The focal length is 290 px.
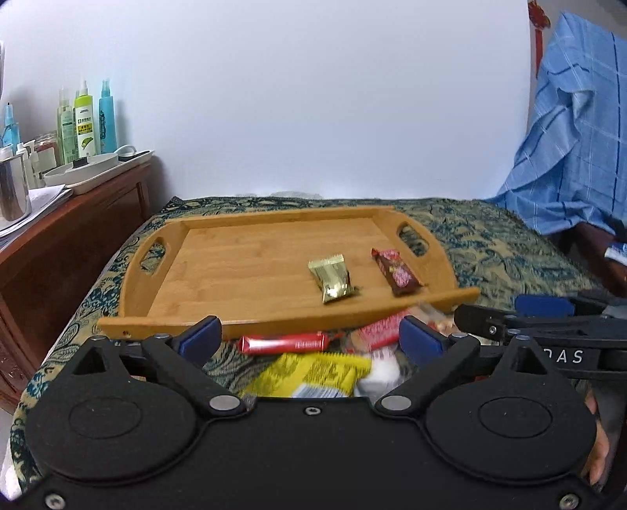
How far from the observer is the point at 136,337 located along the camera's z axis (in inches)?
8.89

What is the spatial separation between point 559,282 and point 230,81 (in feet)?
2.432

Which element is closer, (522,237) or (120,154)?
(522,237)

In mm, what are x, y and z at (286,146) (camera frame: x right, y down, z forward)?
(-59, -230, 644)

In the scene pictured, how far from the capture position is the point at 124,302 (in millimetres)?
239

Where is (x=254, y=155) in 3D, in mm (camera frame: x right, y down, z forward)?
(-134, -213, 647)

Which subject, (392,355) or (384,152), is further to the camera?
(384,152)

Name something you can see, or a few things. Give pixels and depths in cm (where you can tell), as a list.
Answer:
- gold snack packet [332, 277]: 29.9 cm
- yellow packet [314, 373]: 18.5 cm
- wooden tray [243, 271]: 33.3 cm
- dark red snack bar [397, 272]: 30.0 cm
- red stick [284, 343]: 21.2 cm
- wooden cabinet [59, 235]

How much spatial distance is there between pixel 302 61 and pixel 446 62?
35.8 cm

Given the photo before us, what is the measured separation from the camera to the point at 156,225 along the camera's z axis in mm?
499

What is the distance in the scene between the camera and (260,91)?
582mm

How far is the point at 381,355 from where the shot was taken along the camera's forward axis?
211mm

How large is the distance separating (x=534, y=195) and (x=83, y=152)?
1.127 metres

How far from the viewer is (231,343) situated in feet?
0.794

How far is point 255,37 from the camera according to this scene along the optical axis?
0.520 metres

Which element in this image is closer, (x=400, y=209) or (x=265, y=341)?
(x=265, y=341)

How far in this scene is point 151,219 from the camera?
1.815 ft

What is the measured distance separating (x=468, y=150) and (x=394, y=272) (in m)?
0.571
